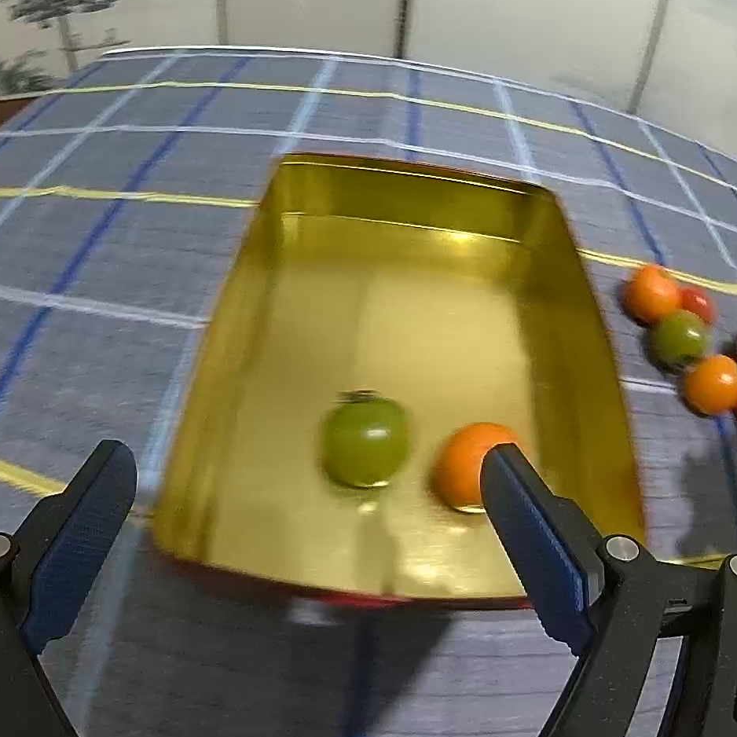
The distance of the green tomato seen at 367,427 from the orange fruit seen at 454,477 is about 4 centimetres.
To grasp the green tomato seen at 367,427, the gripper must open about 3 centimetres.
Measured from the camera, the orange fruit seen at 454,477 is 17 centimetres away.
